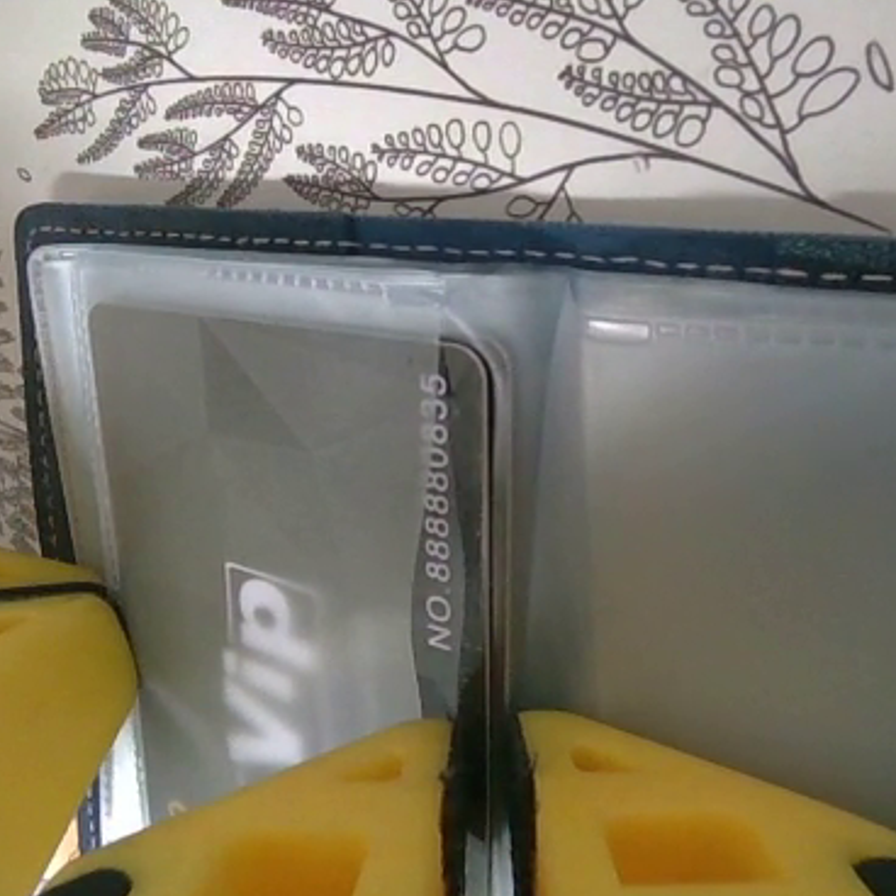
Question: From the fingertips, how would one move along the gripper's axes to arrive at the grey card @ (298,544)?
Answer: 2.1 cm to the left, 1.0 cm up and 2.3 cm forward from the fingertips.

